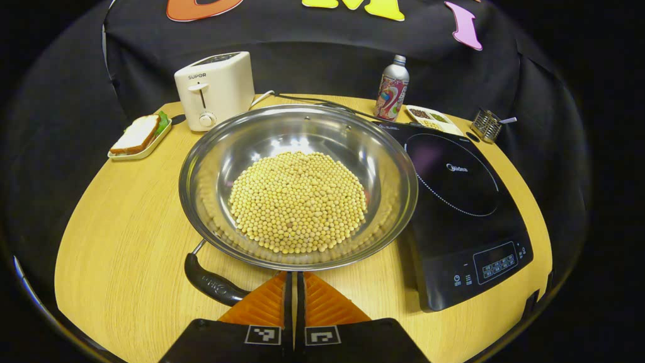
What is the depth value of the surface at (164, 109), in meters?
Relative to the camera, the surface at (164, 109) sits at a depth of 0.421 m.
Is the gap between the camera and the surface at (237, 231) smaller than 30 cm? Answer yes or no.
Yes.
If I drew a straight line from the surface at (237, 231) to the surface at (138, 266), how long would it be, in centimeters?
In the real scene, the surface at (237, 231) and the surface at (138, 266) are separated by 15.3 cm, point to point.
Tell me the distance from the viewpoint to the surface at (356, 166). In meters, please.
The distance from the camera to the surface at (356, 166) is 0.271 m.
